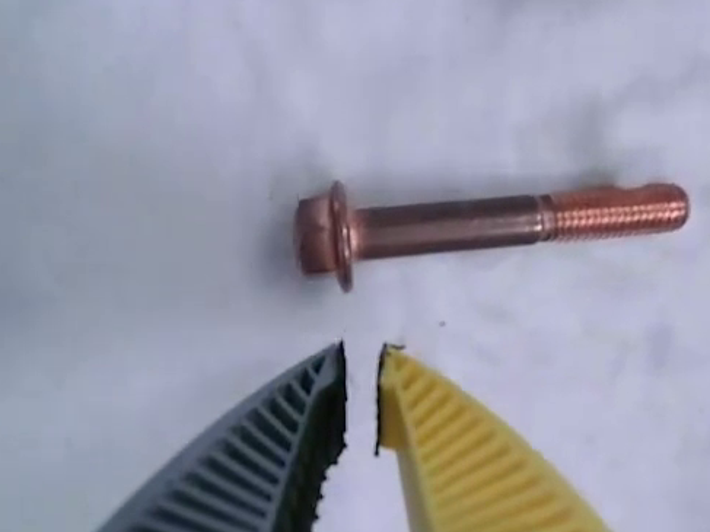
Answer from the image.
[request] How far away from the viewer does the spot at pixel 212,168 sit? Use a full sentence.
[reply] The range from the camera to the spot at pixel 212,168 is 13.6 centimetres.
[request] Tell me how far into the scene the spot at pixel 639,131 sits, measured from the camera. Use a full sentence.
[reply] The distance between the lens and the spot at pixel 639,131 is 13.2 centimetres.
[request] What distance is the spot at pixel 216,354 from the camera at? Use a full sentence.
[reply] The range from the camera to the spot at pixel 216,354 is 14.7 centimetres.
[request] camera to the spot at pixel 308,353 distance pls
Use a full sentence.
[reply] The image puts the spot at pixel 308,353 at a depth of 14.6 centimetres.
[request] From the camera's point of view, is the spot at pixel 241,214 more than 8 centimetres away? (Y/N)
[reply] Y.
